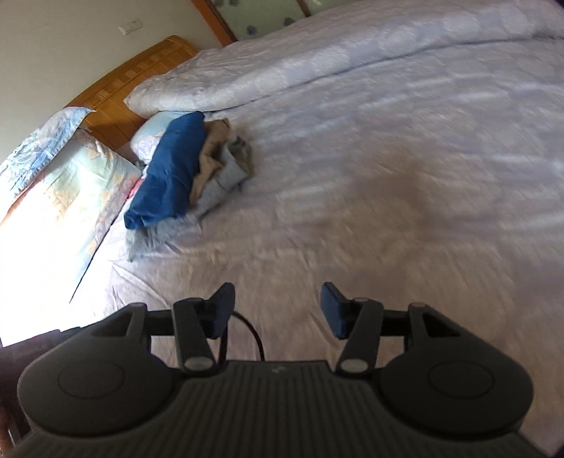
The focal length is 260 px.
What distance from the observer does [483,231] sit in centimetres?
18.7

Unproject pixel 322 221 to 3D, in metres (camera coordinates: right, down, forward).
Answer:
(0.053, -0.007, 0.299)

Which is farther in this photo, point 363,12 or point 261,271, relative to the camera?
point 363,12

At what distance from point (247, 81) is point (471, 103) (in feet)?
2.008

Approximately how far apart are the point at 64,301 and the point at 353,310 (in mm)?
795

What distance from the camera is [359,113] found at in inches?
16.23

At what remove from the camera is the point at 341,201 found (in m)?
0.304

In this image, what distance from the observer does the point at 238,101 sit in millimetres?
750

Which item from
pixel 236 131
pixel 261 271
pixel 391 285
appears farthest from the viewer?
pixel 236 131

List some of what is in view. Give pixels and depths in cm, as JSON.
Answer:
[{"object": "rolled duvet", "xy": [317, 60], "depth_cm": 57.2}, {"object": "wooden headboard", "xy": [141, 74], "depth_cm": 108.3}, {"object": "pale lilac sheet", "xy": [388, 211], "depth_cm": 26.0}]

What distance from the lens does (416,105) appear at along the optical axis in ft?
1.147

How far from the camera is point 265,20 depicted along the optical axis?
56.29 inches

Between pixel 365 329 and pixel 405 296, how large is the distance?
5.82 inches

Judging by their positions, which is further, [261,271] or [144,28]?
[144,28]

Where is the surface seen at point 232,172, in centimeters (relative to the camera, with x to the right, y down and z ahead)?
(-7.0, -8.8, 41.1)

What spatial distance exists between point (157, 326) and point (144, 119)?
1.287 m

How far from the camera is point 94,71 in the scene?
0.933m

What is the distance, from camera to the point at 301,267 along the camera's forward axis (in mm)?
271
